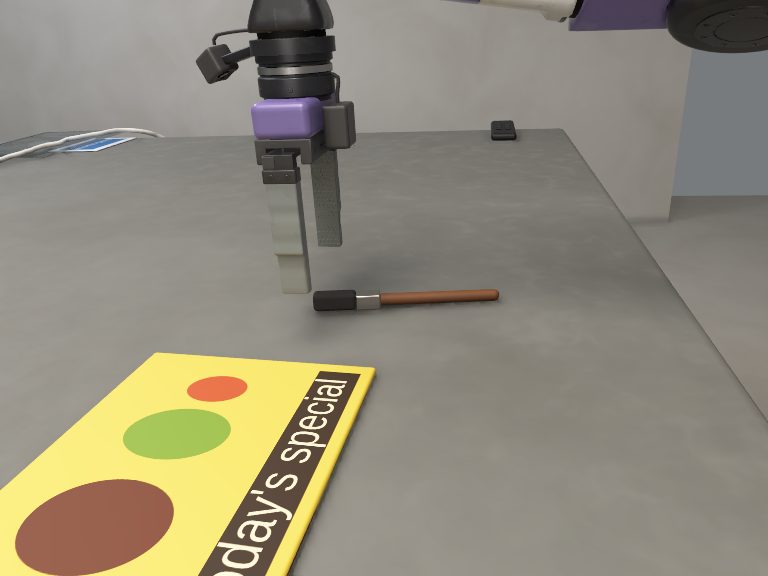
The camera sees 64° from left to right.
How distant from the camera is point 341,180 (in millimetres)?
1144

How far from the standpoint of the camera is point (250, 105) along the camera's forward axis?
329.4 centimetres

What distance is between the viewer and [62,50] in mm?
3337

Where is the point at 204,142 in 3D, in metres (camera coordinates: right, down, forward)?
(-0.480, -0.389, 1.637)

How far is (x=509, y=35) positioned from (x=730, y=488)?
9.700 ft

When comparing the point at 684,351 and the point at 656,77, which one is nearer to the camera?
the point at 684,351

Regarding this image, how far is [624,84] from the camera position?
9.737ft

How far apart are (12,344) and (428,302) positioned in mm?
398

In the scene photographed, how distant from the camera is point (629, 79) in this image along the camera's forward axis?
2956 mm

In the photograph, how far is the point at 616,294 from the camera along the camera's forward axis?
0.616 metres

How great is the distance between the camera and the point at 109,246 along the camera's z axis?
0.839m

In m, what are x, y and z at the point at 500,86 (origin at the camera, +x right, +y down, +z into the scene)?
(0.583, -1.008, 3.059)

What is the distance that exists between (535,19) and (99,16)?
2254 mm

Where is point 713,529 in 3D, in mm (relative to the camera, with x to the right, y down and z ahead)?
(178, 130, 330)

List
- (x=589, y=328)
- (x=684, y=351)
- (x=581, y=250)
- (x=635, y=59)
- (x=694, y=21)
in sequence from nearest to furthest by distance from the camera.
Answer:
1. (x=694, y=21)
2. (x=684, y=351)
3. (x=589, y=328)
4. (x=581, y=250)
5. (x=635, y=59)

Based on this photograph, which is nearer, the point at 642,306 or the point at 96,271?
the point at 642,306

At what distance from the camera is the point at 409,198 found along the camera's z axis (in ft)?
3.283

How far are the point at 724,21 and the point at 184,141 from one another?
4.896 feet

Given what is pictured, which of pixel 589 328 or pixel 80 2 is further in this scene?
pixel 80 2

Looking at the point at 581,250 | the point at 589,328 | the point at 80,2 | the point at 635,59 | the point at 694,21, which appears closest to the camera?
the point at 694,21

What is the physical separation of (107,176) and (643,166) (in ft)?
8.717

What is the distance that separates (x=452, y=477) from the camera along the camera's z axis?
0.378m

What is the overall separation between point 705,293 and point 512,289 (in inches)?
80.59
